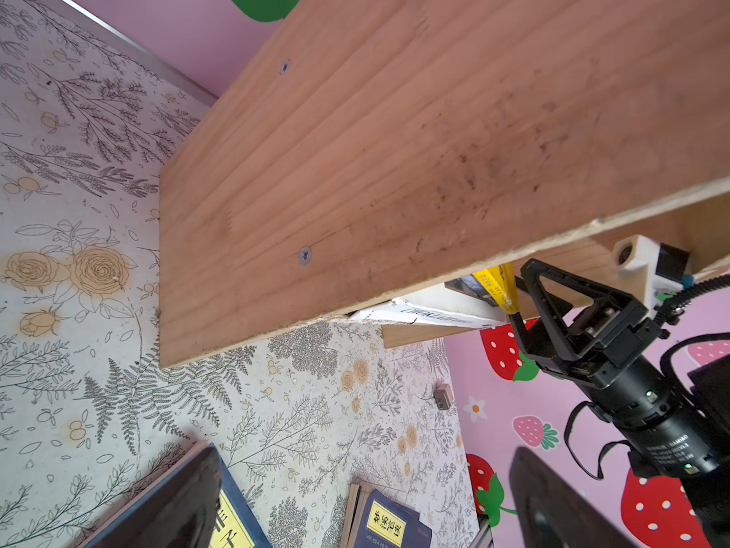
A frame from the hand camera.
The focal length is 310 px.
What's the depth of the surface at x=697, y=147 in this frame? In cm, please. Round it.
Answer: 9 centimeters.
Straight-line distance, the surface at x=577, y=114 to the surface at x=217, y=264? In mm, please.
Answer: About 238 millimeters apart.
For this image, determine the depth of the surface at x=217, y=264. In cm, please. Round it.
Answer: The surface at x=217, y=264 sits about 24 centimeters away.
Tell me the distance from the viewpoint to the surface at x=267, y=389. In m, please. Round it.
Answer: I'd estimate 0.37 meters.
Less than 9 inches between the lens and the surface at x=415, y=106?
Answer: yes
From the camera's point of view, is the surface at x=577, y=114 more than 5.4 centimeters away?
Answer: yes
